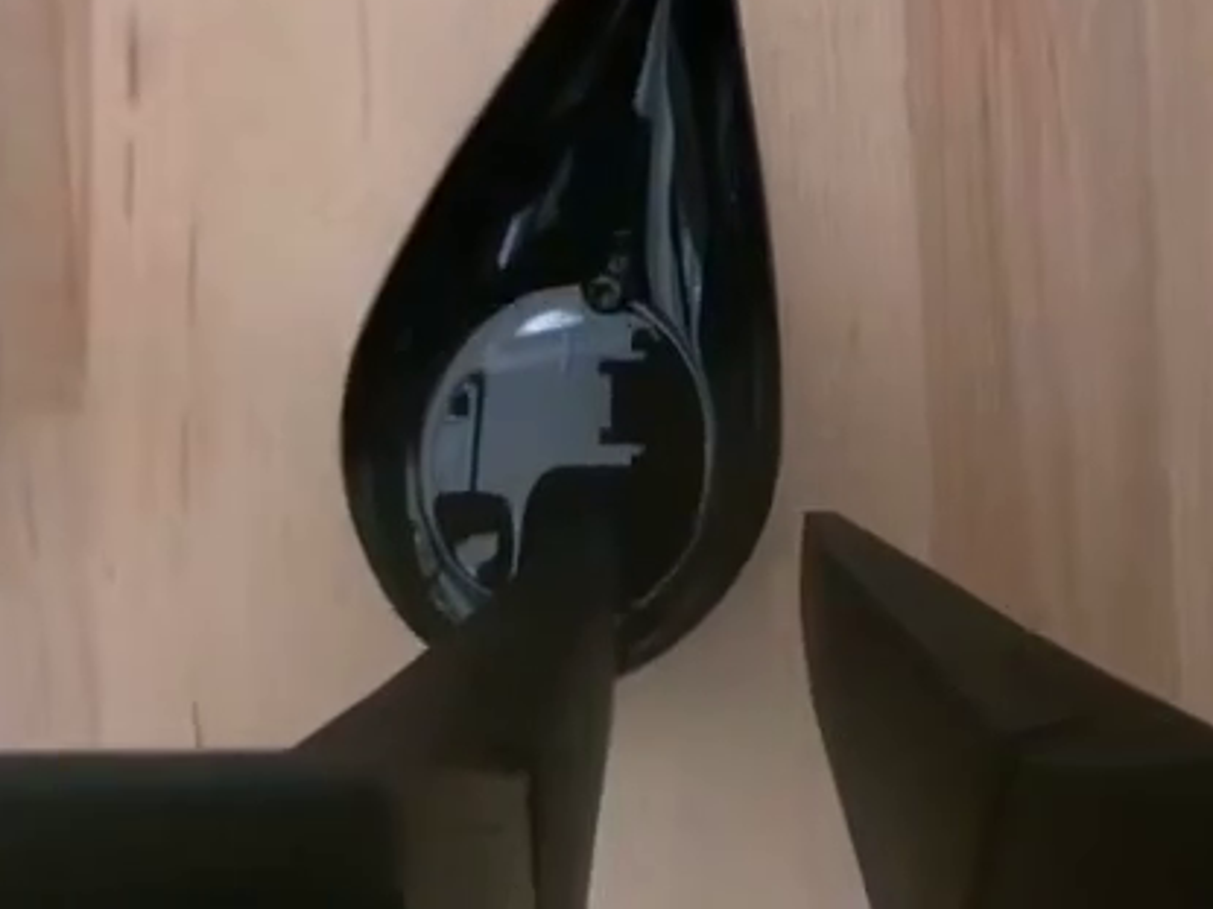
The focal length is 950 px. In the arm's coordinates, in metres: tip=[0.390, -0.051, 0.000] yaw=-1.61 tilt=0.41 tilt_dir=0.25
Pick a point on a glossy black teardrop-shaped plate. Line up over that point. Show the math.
Glossy black teardrop-shaped plate: at (577, 358)
Going straight down, the gripper lands at: (719, 555)
Error right in the picture ≈ -0.014 m
Error up in the picture ≈ 0.021 m
Picture right, in the arm's axes = (cos(yaw), sin(yaw)) = (cos(-1.61), sin(-1.61)) = (-0.039, -0.999)
Picture up, in the arm's axes = (-sin(yaw), cos(yaw)) = (0.999, -0.039)
Move = error right × picture right + error up × picture up = -0.014 × (-0.039, -0.999) + 0.021 × (0.999, -0.039) = (0.022, 0.013) m
Goal = tip + move = (0.390, -0.051) + (0.022, 0.013) = (0.412, -0.038) m
Length of the move = √(0.022² + 0.013²) = 0.026 m
Lined up before the move (within 0.02 m)? 0.026 ≥ 0.02, so no
